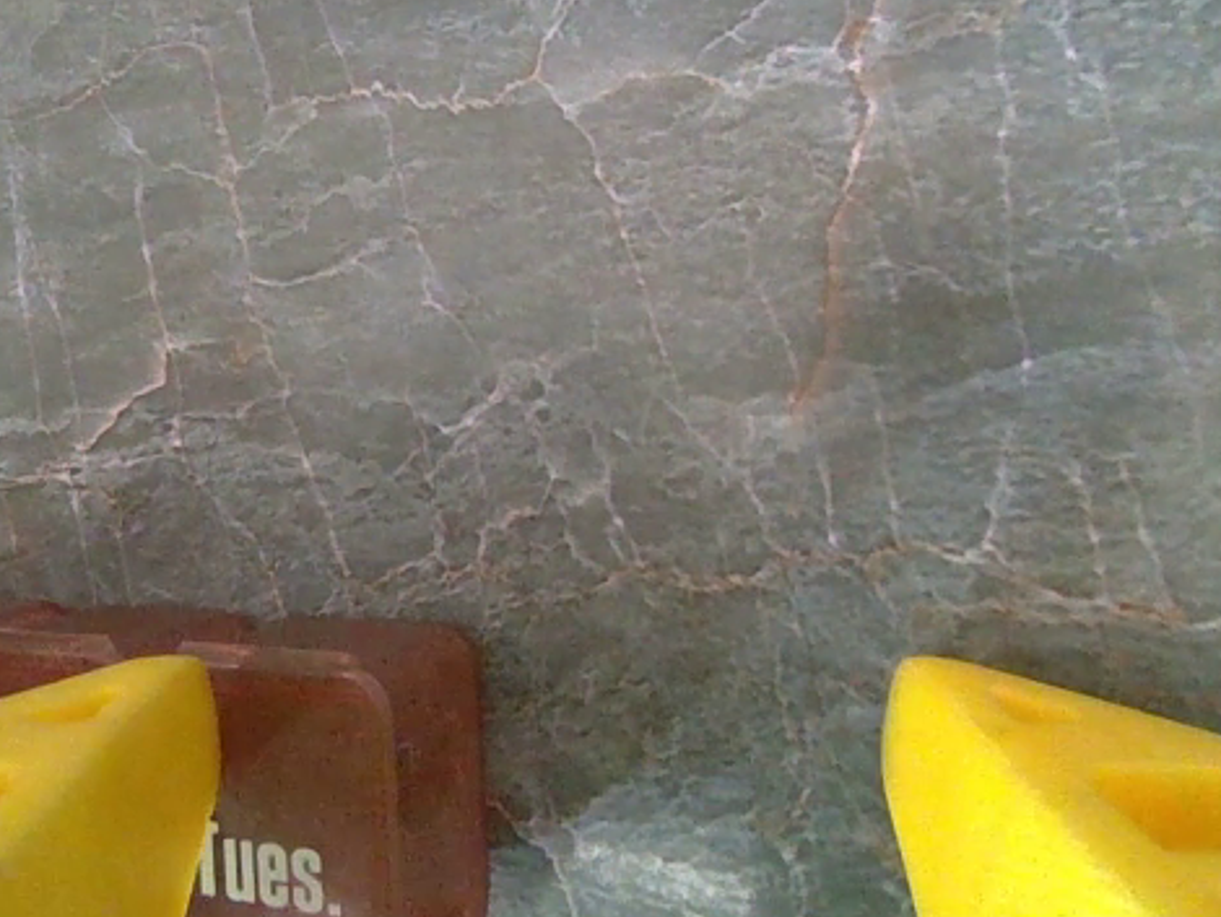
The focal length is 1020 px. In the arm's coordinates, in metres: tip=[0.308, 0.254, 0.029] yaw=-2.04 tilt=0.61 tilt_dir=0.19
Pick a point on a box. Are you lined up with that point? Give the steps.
Box: pixel (357, 749)
Going straight down, the gripper lands at: (600, 666)
Offset right in the image ~ -0.016 m
Offset up in the image ~ -0.004 m
Image right, in the arm's axes = (cos(yaw), sin(yaw)) = (cos(-2.04), sin(-2.04)) = (-0.452, -0.892)
Image up, in the arm's axes = (-sin(yaw), cos(yaw)) = (0.892, -0.452)
Move = offset right * image right + offset up * image up = -0.016 * (-0.452, -0.892) + (-0.004) * (0.892, -0.452) = (0.004, 0.016) m
Target = tip + move = (0.308, 0.254) + (0.004, 0.016) = (0.312, 0.270) m
Length of the move = sqrt(0.004**2 + 0.016**2) = 0.016 m
Lined up (within 0.02 m)? 0.016 < 0.02, so yes
